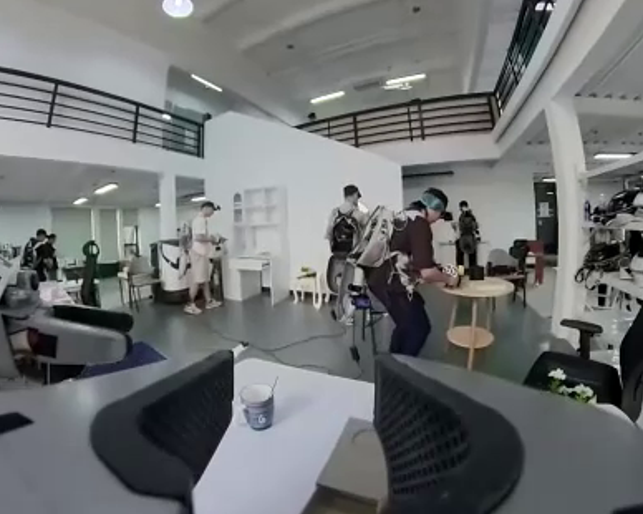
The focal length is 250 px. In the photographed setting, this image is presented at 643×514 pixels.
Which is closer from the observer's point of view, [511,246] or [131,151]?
[131,151]

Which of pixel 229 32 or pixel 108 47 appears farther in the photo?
pixel 229 32

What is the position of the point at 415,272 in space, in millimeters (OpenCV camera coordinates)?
(600, 106, 1575)

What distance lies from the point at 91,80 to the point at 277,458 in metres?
5.51

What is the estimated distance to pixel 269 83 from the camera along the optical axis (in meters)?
6.39

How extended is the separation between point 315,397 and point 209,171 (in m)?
4.96

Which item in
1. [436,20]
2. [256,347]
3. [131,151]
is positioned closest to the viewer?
[256,347]

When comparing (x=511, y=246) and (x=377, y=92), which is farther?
(x=377, y=92)

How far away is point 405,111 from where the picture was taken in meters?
4.61

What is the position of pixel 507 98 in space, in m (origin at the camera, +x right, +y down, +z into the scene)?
(3.280, -2.622, 3.302)

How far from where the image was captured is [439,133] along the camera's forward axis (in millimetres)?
4299

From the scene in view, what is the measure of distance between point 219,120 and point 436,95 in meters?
7.07

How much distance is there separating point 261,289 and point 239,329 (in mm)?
1585

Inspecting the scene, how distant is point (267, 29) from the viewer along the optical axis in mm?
4483

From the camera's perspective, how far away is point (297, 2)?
378.8cm

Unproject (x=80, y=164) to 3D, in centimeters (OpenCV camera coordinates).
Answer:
(-387.7, -140.2, 284.4)

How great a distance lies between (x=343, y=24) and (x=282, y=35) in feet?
5.04

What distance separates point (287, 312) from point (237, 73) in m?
6.18

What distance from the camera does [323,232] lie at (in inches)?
149.20

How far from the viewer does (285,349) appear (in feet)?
8.00

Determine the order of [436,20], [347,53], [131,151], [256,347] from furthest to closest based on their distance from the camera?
[347,53], [436,20], [131,151], [256,347]

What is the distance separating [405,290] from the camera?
5.149 ft

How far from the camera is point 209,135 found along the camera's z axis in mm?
4508
